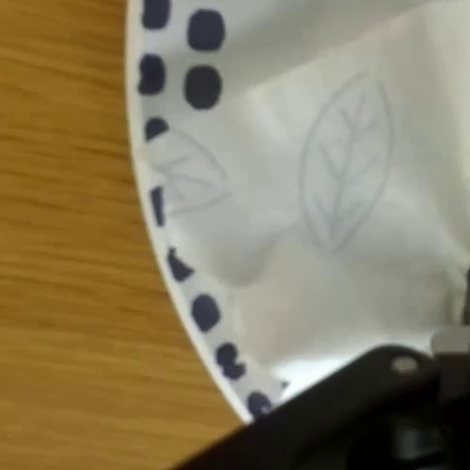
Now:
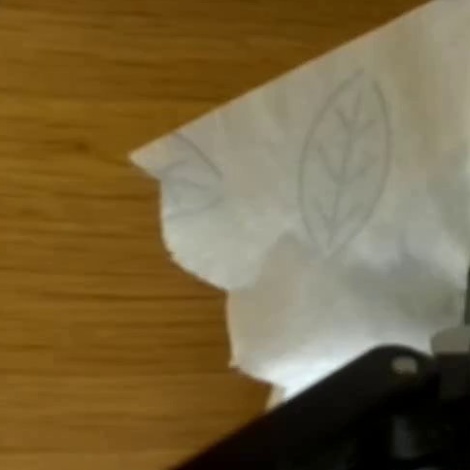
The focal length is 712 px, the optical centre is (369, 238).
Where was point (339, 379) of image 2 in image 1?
on the gripper
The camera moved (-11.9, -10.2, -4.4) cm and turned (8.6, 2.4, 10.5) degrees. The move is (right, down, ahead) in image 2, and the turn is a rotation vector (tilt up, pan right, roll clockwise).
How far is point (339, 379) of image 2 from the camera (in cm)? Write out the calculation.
Match in image 1: it moves with the camera, so can't triangulate
Estimated depth ~ 11.6 cm
